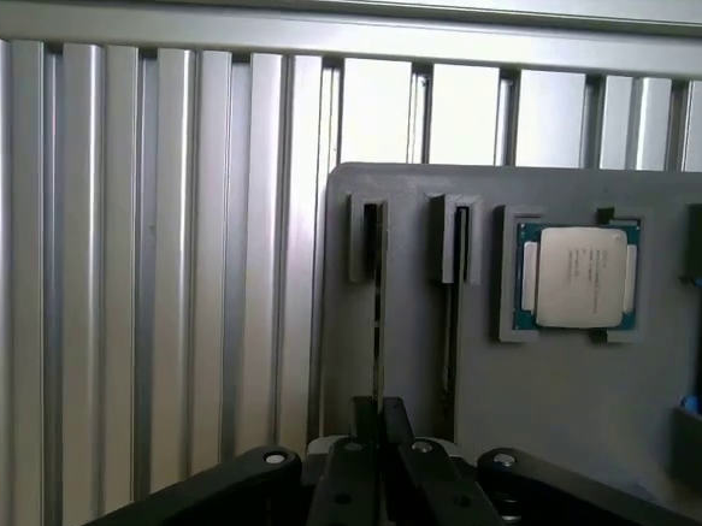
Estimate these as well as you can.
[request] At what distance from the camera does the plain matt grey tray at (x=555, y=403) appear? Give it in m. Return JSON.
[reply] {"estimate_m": 0.212}
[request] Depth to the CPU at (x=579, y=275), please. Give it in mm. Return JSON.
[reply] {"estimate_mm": 196}
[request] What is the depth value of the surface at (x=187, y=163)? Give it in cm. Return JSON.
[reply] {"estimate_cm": 20.8}
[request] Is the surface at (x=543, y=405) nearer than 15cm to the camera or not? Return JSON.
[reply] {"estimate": false}
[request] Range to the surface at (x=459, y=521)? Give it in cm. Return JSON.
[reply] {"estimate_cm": 7.6}
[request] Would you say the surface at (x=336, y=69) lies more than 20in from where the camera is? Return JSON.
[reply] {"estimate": false}
